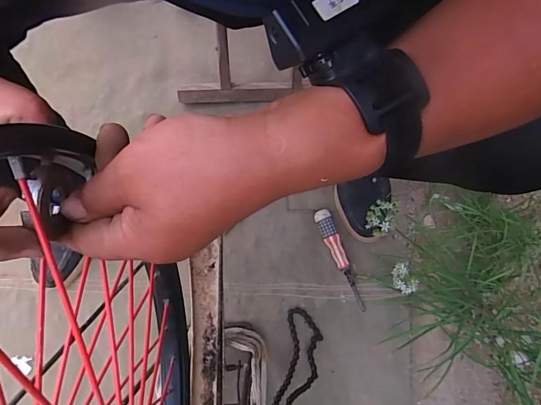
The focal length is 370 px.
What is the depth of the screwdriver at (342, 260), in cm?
66.0
